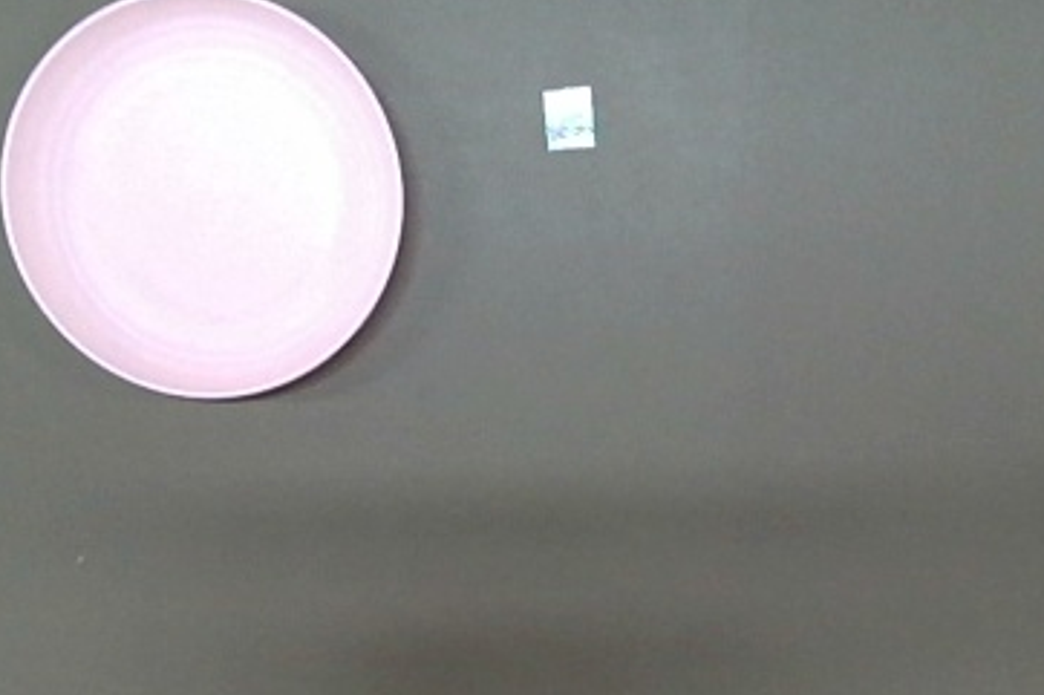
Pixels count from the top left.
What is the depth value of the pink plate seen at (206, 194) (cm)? 56.7
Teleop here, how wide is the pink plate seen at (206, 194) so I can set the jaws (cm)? 20.1
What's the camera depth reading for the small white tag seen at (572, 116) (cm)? 56.1
